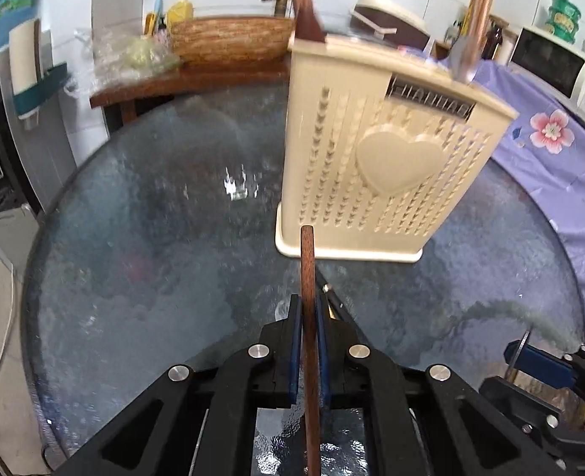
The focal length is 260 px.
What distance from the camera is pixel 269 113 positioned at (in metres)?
0.388

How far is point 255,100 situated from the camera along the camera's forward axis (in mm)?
426

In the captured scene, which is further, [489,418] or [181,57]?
[181,57]

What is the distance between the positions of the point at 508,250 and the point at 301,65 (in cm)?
32.1

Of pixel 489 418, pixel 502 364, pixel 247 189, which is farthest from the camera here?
pixel 247 189

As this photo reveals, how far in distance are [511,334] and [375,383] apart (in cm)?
22.2

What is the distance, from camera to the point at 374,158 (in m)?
0.136

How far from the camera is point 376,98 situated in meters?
0.108

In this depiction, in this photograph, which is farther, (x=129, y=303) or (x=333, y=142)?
(x=129, y=303)

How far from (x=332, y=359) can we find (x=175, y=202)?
21.9cm

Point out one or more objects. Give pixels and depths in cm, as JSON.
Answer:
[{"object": "brown chopstick", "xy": [308, 288], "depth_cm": 12.4}]

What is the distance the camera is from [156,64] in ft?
1.656

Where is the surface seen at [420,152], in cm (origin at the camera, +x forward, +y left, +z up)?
(12.9, -7.2, 4.8)

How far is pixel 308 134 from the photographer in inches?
5.03

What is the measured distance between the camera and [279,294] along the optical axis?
189 millimetres

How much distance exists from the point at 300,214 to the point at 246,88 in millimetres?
420

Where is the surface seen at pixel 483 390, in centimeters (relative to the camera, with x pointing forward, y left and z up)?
(9.1, -9.8, -8.2)

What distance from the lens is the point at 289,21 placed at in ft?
1.667
